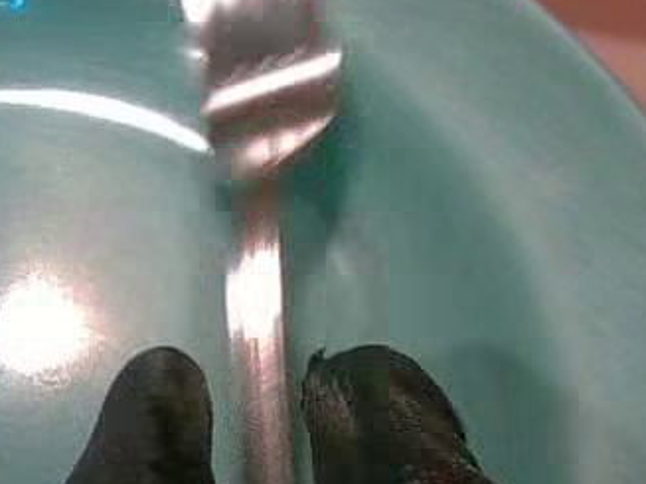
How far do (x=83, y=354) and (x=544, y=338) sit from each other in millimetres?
65

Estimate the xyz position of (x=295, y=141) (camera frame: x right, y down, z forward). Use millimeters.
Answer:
(-4, -15, 119)

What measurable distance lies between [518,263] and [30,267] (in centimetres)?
7.3

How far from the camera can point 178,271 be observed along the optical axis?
124 millimetres

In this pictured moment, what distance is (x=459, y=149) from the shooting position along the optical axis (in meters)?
0.12

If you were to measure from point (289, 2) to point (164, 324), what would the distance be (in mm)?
52

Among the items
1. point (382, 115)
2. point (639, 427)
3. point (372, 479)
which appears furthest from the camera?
point (382, 115)

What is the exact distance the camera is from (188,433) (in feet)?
0.25

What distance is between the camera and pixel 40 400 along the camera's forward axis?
0.11 m

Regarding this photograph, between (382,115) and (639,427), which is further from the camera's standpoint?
(382,115)

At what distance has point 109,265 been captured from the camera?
0.12 m

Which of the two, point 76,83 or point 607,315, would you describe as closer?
point 607,315

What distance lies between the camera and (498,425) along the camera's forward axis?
0.11 meters

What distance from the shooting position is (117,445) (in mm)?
74

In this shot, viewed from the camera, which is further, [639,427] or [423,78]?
[423,78]

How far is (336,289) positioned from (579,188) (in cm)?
3.7

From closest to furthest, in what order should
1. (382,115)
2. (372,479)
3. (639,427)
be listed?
(372,479) → (639,427) → (382,115)

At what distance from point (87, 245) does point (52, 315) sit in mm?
13

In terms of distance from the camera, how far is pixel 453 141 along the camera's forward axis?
0.12 metres

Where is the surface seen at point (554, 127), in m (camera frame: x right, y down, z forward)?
(0.033, -0.016, 0.125)

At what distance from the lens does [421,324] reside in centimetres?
11.9

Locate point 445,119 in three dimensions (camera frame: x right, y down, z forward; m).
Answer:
(0.018, -0.018, 0.126)
